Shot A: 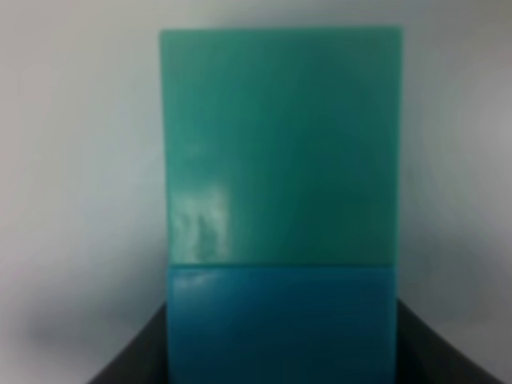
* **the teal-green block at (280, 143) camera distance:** 9 centimetres
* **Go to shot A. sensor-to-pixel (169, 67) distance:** 9 centimetres
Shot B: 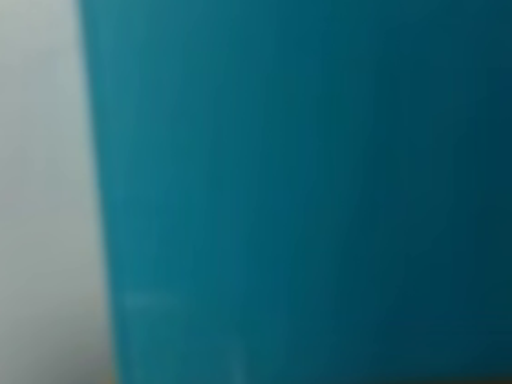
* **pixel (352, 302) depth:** 9 centimetres
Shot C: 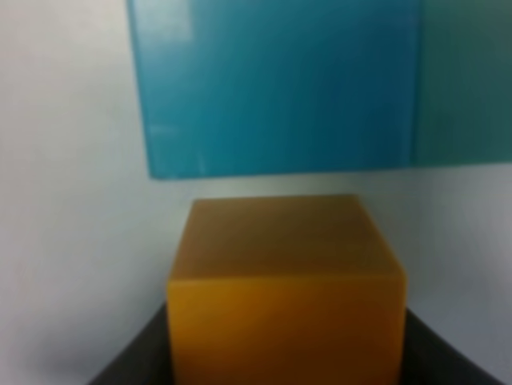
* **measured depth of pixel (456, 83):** 11 centimetres
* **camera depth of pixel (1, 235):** 12 centimetres
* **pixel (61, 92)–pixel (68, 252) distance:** 4 centimetres
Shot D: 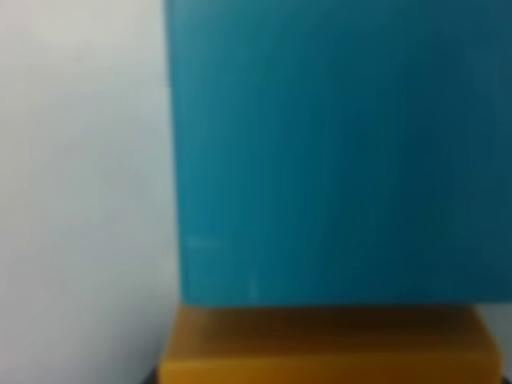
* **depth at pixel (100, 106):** 12 centimetres
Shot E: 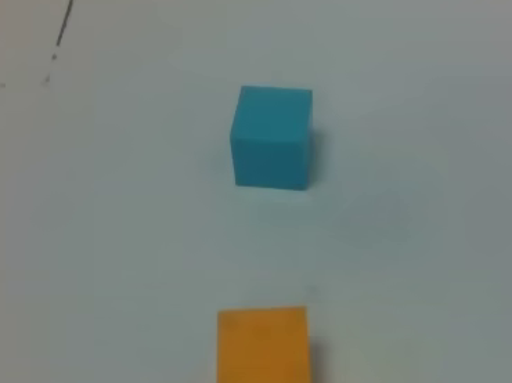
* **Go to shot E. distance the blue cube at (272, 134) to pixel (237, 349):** 13 centimetres
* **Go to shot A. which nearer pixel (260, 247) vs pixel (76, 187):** pixel (260, 247)
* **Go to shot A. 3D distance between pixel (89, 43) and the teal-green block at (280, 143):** 6 centimetres
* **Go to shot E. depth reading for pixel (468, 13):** 58 centimetres
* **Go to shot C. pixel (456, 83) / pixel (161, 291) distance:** 9 centimetres
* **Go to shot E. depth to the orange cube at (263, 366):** 36 centimetres
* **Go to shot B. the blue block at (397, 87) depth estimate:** 8 centimetres
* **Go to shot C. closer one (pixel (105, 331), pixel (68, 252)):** pixel (105, 331)
